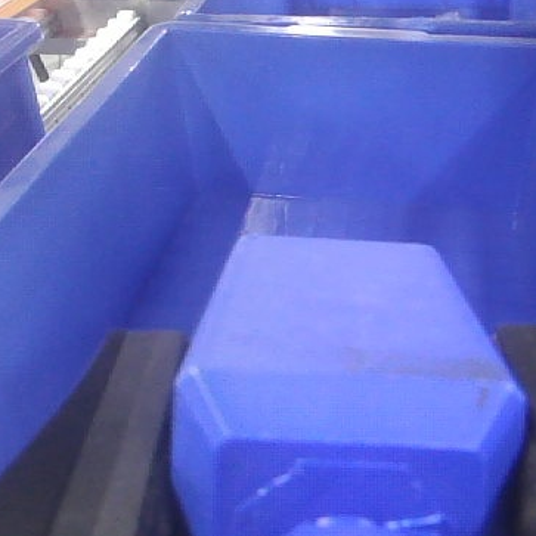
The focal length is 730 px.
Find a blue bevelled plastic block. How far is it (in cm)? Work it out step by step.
Location: (346, 389)
Opposite edges: (174, 397), (521, 397)
Apparent span = 521 - 174 = 347 px
Physical span ≈ 3.9 cm
Depth = focal length · physical span / apparent span = 730 · 3.9 / 347 = 8.2 cm
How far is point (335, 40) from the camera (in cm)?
60.6
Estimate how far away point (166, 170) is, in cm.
61.9
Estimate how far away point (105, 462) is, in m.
0.078
